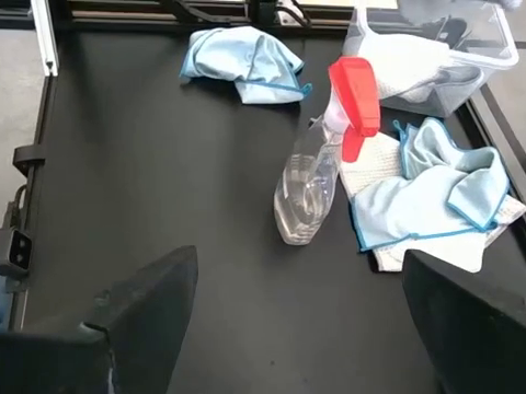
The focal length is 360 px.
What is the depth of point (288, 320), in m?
0.451
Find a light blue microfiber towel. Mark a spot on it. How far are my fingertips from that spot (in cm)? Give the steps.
Where the fingertips would meet: pixel (305, 259), depth ≈ 10.9 cm
Light blue microfiber towel: pixel (240, 55), depth ≈ 59.7 cm
Forward = object depth - fingertip depth = 59.7 - 10.9 = 48.8 cm
Right of the fingertips ≈ -6.2 cm
Down from the fingertips ≈ -26.3 cm
Straight-line distance = sqrt(forward^2 + right^2 + down^2) = sqrt(48.8^2 + (-6.2)^2 + (-26.3)^2) = 55.8 cm
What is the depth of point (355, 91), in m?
0.282
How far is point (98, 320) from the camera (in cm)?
6.1
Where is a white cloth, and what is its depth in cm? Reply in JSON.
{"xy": [459, 250], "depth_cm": 50.7}
